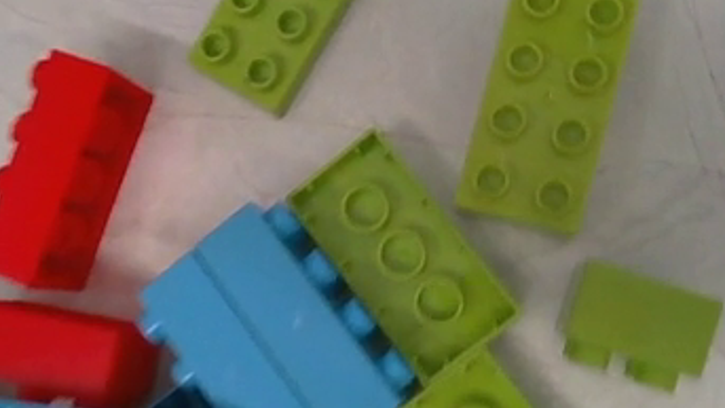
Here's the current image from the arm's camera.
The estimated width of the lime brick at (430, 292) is 3.2 cm.
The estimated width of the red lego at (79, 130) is 3.2 cm.
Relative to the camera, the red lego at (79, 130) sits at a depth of 22.2 cm.
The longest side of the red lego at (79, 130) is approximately 6.2 cm.
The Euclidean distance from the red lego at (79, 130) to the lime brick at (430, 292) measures 10.4 cm.
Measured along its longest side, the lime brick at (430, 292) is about 6.2 cm.
